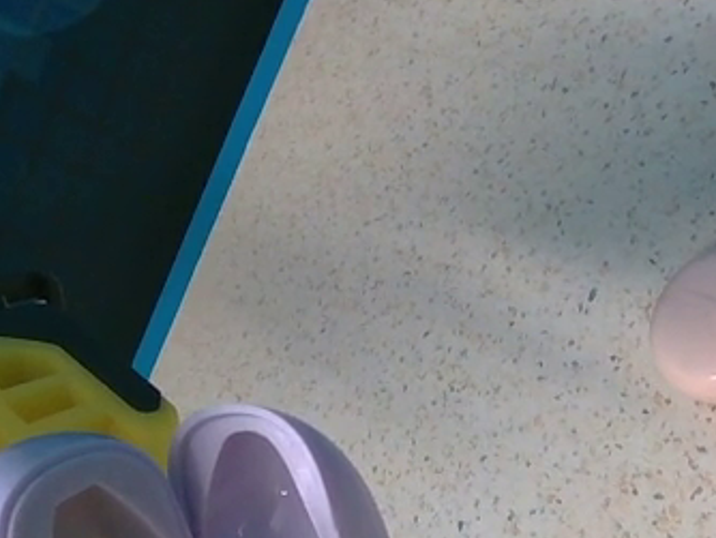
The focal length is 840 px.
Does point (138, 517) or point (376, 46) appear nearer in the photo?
point (138, 517)

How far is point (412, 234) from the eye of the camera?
43.4 cm

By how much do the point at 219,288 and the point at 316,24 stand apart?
206 millimetres

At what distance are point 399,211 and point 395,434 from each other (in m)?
0.125

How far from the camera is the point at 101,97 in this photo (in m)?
0.680

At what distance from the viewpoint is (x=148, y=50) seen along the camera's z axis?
69.0cm

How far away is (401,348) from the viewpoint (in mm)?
405

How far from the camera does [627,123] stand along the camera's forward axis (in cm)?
34.0

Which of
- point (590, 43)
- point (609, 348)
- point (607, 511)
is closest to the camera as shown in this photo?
point (607, 511)

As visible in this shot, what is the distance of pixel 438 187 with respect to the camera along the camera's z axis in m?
0.432

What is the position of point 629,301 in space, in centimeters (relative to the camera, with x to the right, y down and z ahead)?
(9.9, 1.2, 30.6)

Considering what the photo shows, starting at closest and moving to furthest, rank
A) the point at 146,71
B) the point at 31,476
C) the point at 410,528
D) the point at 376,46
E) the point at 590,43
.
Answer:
the point at 31,476 < the point at 410,528 < the point at 590,43 < the point at 376,46 < the point at 146,71

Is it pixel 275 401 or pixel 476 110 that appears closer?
pixel 476 110

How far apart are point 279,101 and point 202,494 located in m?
0.564

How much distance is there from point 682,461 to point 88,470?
225mm

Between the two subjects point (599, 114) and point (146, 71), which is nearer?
point (599, 114)

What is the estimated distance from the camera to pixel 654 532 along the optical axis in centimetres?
26.1

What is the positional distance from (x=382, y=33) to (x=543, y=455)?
1.055ft

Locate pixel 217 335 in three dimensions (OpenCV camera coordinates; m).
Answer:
(-0.097, 0.047, 0.582)

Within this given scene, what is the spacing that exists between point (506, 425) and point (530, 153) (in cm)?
12.6

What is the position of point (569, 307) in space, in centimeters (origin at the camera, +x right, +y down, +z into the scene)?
(8.3, 1.5, 32.8)

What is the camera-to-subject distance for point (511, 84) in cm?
41.3

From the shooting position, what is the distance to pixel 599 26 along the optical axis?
1.233 ft
